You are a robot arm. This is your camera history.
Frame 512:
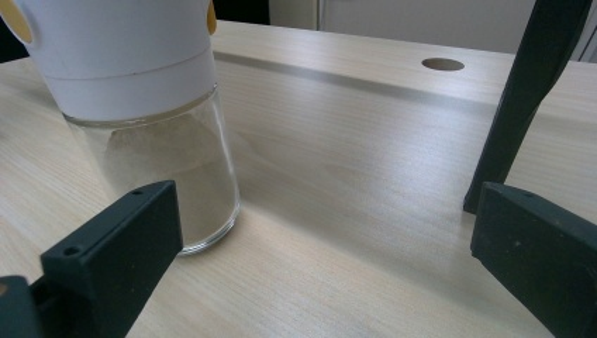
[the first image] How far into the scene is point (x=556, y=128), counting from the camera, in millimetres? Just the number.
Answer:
328
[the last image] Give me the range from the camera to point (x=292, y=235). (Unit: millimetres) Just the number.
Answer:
224
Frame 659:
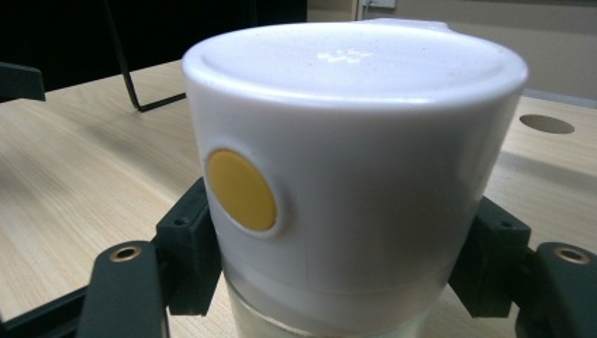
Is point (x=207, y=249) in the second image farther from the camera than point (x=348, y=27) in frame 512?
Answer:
No.
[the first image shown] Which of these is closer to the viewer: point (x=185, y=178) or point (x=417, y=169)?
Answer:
point (x=185, y=178)
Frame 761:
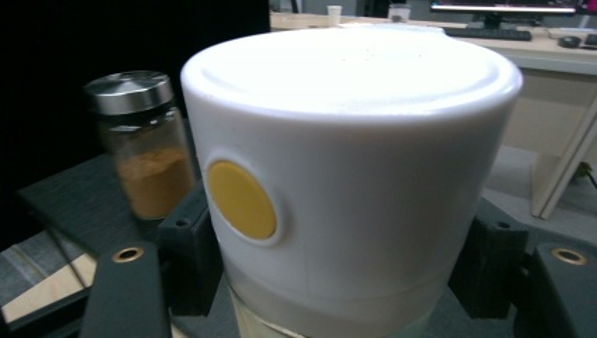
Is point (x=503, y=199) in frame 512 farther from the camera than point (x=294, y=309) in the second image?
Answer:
Yes.
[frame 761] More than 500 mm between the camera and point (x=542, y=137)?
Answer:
Yes.
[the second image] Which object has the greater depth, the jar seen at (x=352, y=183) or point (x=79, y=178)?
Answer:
point (x=79, y=178)
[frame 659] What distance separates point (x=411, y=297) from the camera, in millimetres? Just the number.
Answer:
65
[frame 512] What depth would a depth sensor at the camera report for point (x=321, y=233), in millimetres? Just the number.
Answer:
225
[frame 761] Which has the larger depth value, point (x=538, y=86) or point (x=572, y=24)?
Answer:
point (x=572, y=24)
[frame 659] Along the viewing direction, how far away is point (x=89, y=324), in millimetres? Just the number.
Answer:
47
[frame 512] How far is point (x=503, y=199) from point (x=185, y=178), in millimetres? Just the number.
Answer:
157
